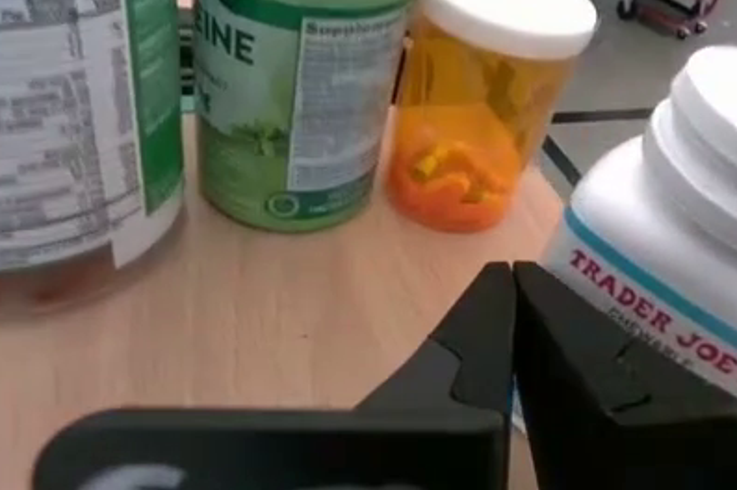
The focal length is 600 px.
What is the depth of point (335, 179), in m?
0.147
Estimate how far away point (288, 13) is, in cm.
11.5
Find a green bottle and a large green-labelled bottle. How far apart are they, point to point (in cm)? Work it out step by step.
Green bottle: at (309, 51), depth ~ 12.1 cm
Large green-labelled bottle: at (4, 67), depth ~ 8.6 cm
Gap across the image ~ 3.7 cm
Depth gap = 12.1 - 8.6 = 3.5 cm
Total distance = sqrt(gap across the image**2 + depth gap**2) = sqrt(3.7**2 + 3.5**2) = 5.1 cm
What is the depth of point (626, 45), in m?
2.958
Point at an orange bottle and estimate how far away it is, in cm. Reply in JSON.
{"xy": [476, 123], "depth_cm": 14.8}
